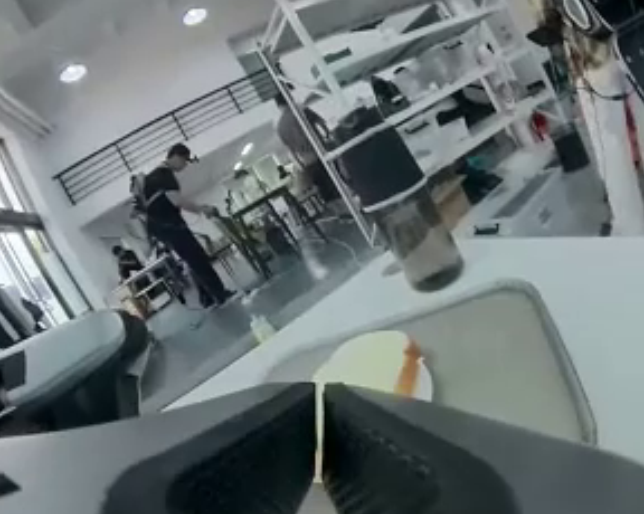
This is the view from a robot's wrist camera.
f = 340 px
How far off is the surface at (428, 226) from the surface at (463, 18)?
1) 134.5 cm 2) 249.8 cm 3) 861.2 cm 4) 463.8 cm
2)
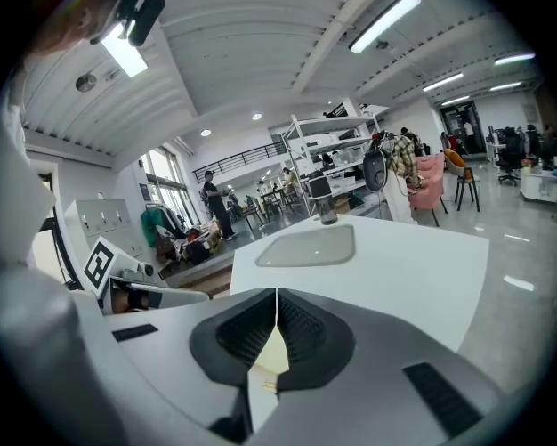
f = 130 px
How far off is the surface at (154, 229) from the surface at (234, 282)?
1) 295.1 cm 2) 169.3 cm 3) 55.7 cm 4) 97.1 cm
1)
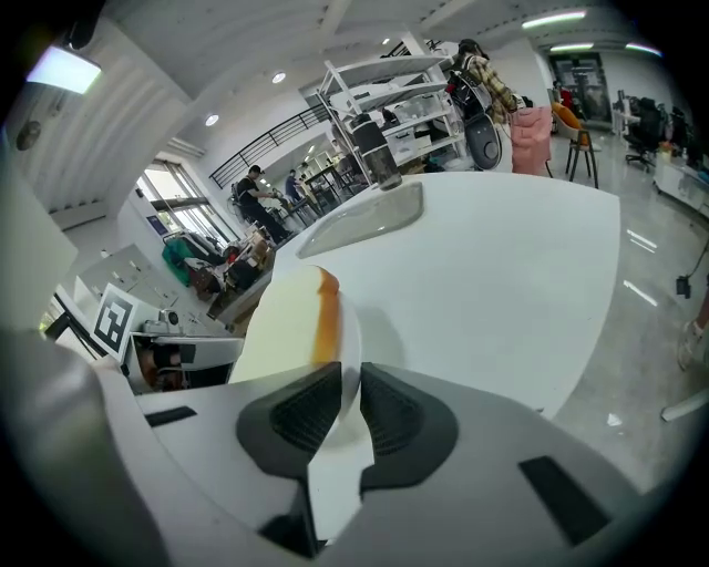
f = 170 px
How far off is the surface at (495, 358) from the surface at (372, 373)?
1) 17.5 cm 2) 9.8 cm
2)
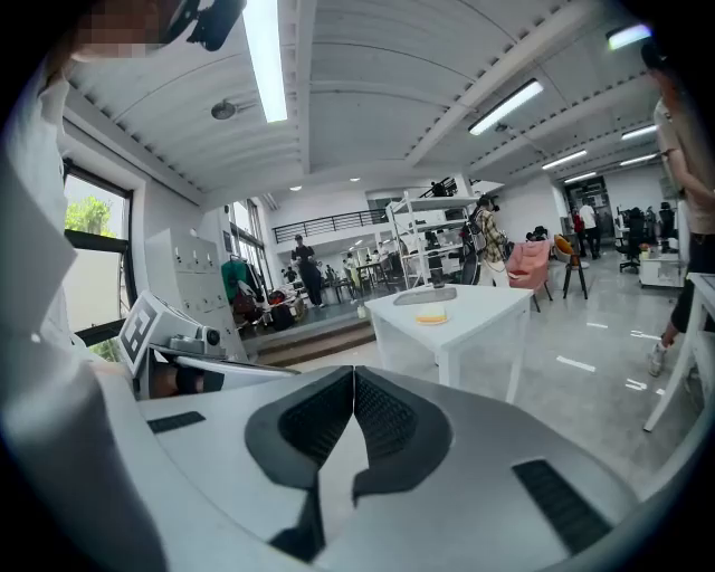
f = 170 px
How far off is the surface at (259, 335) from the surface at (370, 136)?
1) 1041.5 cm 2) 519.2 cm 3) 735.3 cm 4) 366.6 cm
4)
